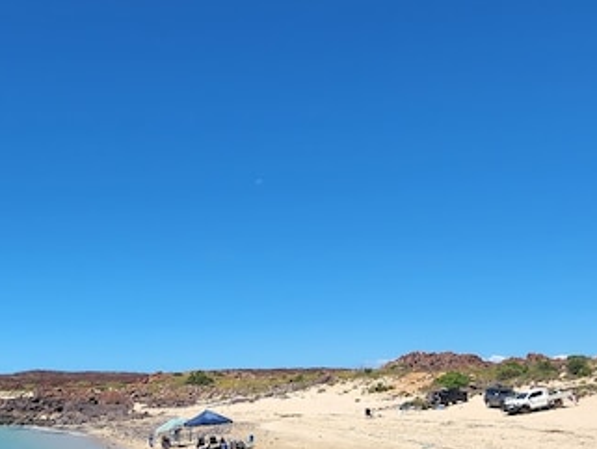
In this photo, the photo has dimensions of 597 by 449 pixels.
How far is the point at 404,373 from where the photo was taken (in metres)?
78.7

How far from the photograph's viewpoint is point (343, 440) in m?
33.2

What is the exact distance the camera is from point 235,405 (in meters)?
67.7

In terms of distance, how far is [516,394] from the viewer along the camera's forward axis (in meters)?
41.6

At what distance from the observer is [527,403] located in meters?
39.0

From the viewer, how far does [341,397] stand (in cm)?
6736

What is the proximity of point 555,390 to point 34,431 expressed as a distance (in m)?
42.1

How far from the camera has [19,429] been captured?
2334 inches

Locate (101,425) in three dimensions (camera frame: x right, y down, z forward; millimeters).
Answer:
(-17643, 18129, 56940)

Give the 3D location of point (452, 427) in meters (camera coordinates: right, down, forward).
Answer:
(7.75, 10.63, 34.46)

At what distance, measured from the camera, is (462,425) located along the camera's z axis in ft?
114

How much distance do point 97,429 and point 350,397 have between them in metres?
25.0

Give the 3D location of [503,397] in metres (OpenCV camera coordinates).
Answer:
(12.63, 11.22, 42.87)

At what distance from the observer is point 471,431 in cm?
3235
